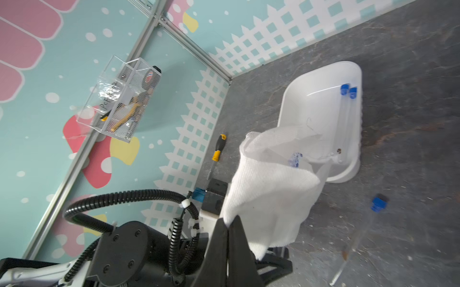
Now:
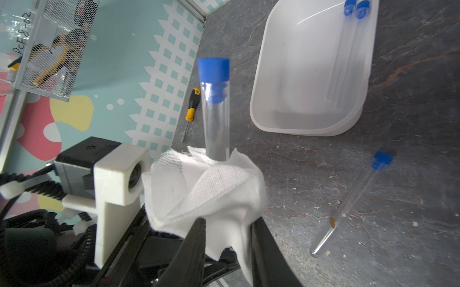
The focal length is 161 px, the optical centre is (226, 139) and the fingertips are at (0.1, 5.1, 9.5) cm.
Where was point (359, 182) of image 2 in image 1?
[363, 222]
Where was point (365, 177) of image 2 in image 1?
[368, 218]
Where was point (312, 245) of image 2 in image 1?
[329, 277]
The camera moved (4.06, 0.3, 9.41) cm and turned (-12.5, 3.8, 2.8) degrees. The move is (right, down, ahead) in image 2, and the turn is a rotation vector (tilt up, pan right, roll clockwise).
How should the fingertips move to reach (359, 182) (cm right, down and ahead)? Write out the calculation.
Match in image 1: (363, 222)
Lens distortion: small
With the camera's turn undone = (363, 222) rotated by (12.5, -3.8, -2.8) degrees = (339, 173)
Disparity in x = 339 - 359 = -20 px
Pixels from centre = 339 - 226 = 113 px
Depth = (focal length * move right - pixels from centre * move ahead) / disparity = (161 * 4.06 - 113 * 9.41) / (-20) = (653.66 - 1063.33) / (-20) = -409.67 / (-20) = 20.5 cm
Right of the camera ~ 17.1 cm
Down from the camera ~ 5.2 cm
Offset = (right, down, depth) - fingertips = (17.1, 5.2, 20.5) - (0.1, 5.1, 9.5) = (17.0, 0.1, 11.0) cm
Would closing now pinch that exact spot? no
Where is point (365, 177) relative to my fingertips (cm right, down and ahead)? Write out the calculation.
Match in image 1: (368, 218)
Lens distortion: small
With the camera's turn undone = (368, 218) rotated by (12.5, -3.8, -2.8) degrees = (344, 169)
Disparity in x = 344 - 365 = -21 px
Pixels from centre = 344 - 226 = 118 px
Depth = (focal length * move right - pixels from centre * move ahead) / disparity = (161 * 4.06 - 118 * 9.41) / (-21) = (653.66 - 1110.38) / (-21) = -456.72 / (-21) = 21.7 cm
Right of the camera ~ 18.9 cm
Down from the camera ~ 4.8 cm
Offset = (right, down, depth) - fingertips = (18.9, 4.8, 21.7) - (0.1, 5.1, 9.5) = (18.8, -0.3, 12.2) cm
Would closing now pinch that exact spot? no
